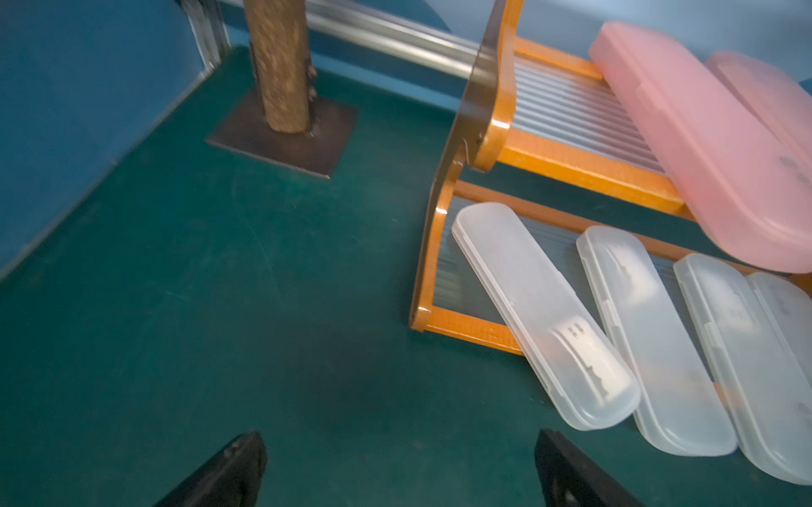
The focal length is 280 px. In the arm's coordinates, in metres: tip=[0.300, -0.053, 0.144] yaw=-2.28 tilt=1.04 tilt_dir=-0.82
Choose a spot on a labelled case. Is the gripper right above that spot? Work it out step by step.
Labelled case: pixel (585, 375)
Spot straight below the gripper: (368, 444)
Error right in the picture ≈ 0.158 m
Error up in the picture ≈ 0.042 m
Picture right, in the arm's axes = (cos(yaw), sin(yaw)) = (cos(-2.28), sin(-2.28)) = (-0.651, -0.759)
Picture up, in the arm's axes = (-sin(yaw), cos(yaw)) = (0.759, -0.651)
Move = error right * picture right + error up * picture up = 0.158 * (-0.651, -0.759) + 0.042 * (0.759, -0.651) = (-0.071, -0.147) m
Goal = tip + move = (0.300, -0.053) + (-0.071, -0.147) = (0.229, -0.200) m
Distance to move = sqrt((-0.071)^2 + (-0.147)^2) = 0.163 m
Lined up (within 0.02 m)? 0.163 >= 0.02, so no
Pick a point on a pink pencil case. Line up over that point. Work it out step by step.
Pink pencil case: pixel (731, 167)
Spot straight below the gripper: (368, 444)
Error right in the picture ≈ 0.151 m
Error up in the picture ≈ 0.102 m
Picture right, in the arm's axes = (cos(yaw), sin(yaw)) = (cos(-2.28), sin(-2.28)) = (-0.651, -0.759)
Picture up, in the arm's axes = (-sin(yaw), cos(yaw)) = (0.759, -0.651)
Move = error right * picture right + error up * picture up = 0.151 * (-0.651, -0.759) + 0.102 * (0.759, -0.651) = (-0.021, -0.181) m
Goal = tip + move = (0.300, -0.053) + (-0.021, -0.181) = (0.279, -0.234) m
Distance to move = sqrt((-0.021)^2 + (-0.181)^2) = 0.182 m
Lined up before moving (within 0.02 m)? 0.182 >= 0.02, so no
